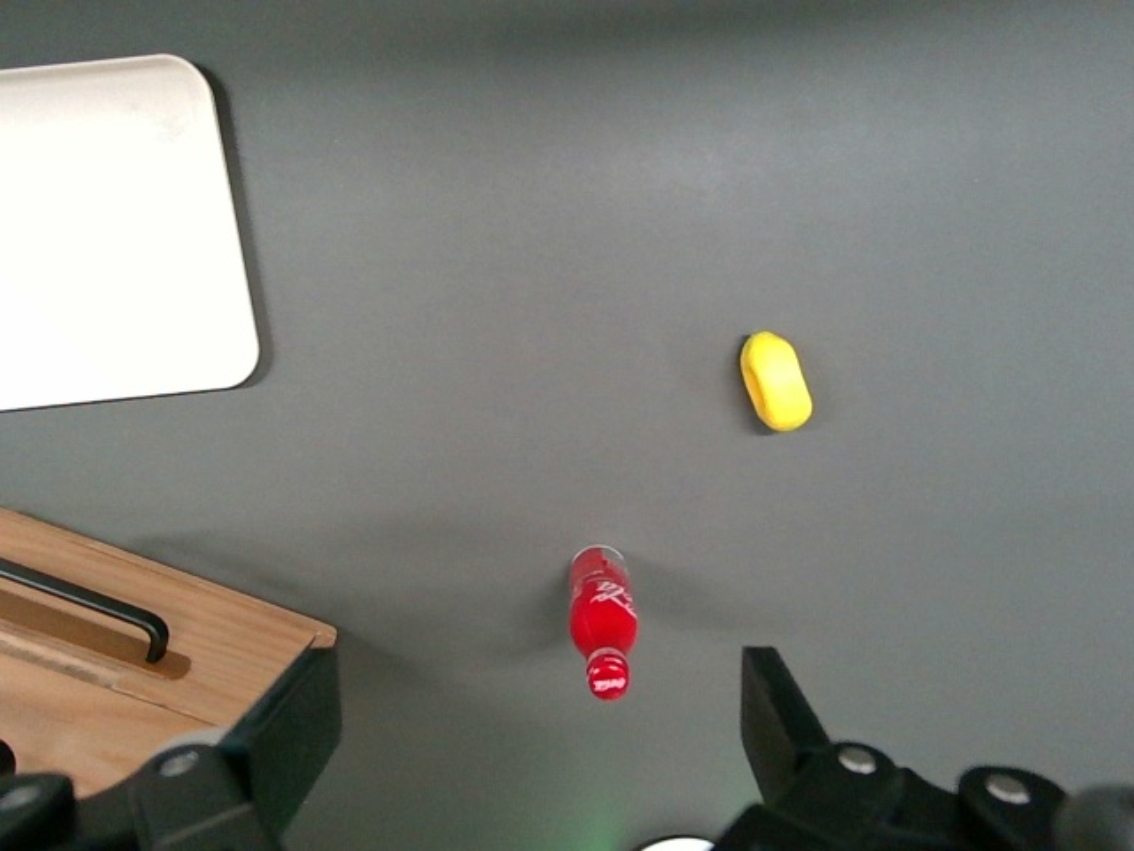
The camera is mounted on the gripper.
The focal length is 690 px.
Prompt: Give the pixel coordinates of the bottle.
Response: (603, 621)

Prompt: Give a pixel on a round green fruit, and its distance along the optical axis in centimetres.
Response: I don't see any round green fruit in this image.

